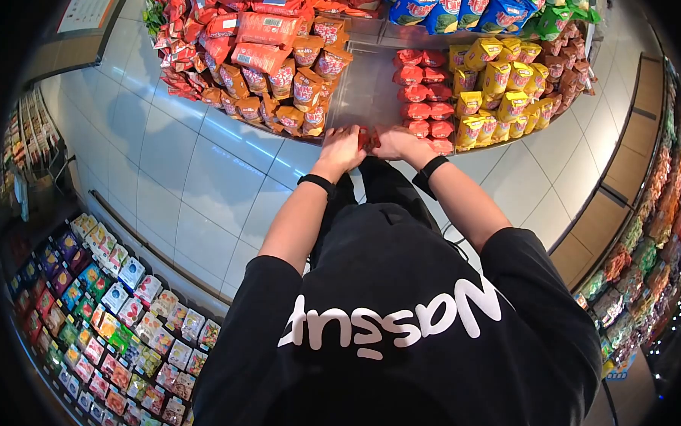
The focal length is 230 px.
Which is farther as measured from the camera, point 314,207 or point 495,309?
point 314,207

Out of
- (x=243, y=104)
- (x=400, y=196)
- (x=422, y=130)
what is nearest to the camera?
(x=243, y=104)

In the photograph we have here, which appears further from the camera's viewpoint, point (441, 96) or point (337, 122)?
point (337, 122)

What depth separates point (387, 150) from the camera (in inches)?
18.70

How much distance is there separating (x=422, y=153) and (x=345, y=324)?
337 mm

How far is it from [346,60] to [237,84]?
23.0 centimetres

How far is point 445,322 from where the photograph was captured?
208 mm

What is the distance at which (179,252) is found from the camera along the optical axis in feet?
6.15

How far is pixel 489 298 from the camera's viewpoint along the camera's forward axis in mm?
200

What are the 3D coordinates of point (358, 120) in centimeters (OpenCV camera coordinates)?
(5.4, -29.2, 69.5)

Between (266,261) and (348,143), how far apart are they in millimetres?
319

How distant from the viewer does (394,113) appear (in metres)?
0.70

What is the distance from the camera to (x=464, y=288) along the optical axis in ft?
0.76

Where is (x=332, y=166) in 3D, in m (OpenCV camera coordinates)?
(-0.017, -0.090, 0.453)

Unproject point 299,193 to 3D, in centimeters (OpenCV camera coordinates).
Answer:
(-6.9, -3.2, 38.5)

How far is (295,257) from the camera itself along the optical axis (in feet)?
1.08

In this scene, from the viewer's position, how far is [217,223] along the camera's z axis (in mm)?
1691

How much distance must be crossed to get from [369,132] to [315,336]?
0.52 meters

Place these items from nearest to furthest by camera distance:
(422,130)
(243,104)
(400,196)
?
(243,104), (422,130), (400,196)

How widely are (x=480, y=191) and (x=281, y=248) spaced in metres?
0.33

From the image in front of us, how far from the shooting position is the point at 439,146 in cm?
53.5

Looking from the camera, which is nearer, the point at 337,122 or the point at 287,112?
the point at 287,112

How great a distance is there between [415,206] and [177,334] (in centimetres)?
223.8
